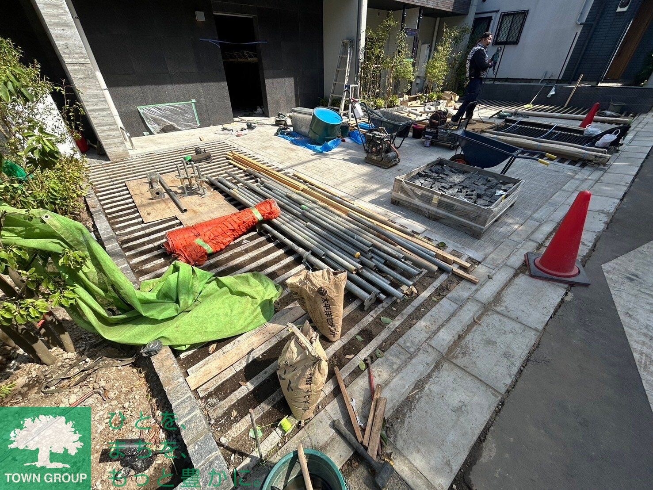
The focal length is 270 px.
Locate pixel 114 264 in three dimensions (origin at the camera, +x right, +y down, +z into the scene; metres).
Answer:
(-2.12, 0.19, 2.67)

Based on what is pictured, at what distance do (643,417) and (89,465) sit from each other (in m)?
4.94

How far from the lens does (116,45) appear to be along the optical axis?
868 cm

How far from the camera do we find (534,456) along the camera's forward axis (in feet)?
7.57

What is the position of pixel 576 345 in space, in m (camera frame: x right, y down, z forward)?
(3.00, 1.20, 3.21)

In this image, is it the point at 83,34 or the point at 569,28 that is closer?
the point at 83,34

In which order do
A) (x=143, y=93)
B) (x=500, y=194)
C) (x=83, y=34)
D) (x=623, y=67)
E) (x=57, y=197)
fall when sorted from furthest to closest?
(x=623, y=67)
(x=143, y=93)
(x=83, y=34)
(x=500, y=194)
(x=57, y=197)

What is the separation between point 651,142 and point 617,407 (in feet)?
39.0

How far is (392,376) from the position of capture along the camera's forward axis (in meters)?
2.86

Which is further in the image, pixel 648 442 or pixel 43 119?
pixel 43 119

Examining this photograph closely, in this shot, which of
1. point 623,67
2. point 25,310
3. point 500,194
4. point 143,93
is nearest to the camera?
point 25,310

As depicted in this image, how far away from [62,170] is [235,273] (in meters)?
3.81

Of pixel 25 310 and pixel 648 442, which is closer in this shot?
pixel 25 310

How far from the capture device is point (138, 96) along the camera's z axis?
9570 mm

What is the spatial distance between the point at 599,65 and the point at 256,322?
22.2 m

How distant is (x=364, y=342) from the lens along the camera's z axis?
318 centimetres

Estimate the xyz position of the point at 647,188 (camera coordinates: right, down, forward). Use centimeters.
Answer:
(793, -139, 661)

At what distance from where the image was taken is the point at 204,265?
4199 millimetres

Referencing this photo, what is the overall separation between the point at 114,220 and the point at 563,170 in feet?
37.3

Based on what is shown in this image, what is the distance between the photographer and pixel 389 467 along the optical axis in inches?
84.7

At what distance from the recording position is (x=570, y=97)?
13.9 meters

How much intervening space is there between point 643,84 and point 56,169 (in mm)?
23878

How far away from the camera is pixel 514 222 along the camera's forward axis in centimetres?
545
